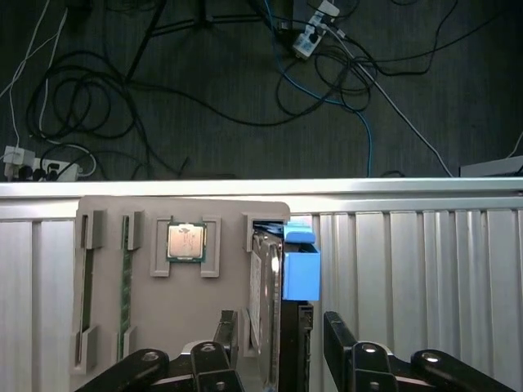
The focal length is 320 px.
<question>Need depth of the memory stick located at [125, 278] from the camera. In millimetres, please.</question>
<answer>294 mm</answer>
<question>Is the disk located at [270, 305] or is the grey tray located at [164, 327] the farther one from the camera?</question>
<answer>the grey tray</answer>
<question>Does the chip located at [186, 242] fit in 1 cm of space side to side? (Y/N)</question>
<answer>N</answer>
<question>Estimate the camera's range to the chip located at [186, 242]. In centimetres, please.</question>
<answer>30.7 cm</answer>
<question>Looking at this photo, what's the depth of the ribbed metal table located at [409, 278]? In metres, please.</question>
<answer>0.352 m</answer>
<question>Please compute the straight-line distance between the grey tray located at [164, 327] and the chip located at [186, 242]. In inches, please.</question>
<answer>3.4 in</answer>
